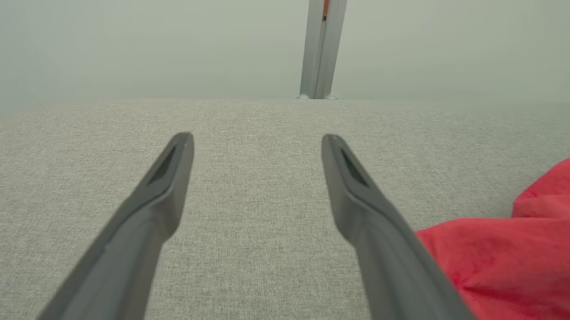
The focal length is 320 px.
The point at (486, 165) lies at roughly 35 centimeters from the camera.
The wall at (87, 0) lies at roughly 59 centimeters from the camera.
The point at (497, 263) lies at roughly 19 centimeters from the camera.
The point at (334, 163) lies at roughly 10 centimeters from the camera.
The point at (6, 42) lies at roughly 61 centimeters from the camera.
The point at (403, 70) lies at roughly 78 centimeters from the camera.
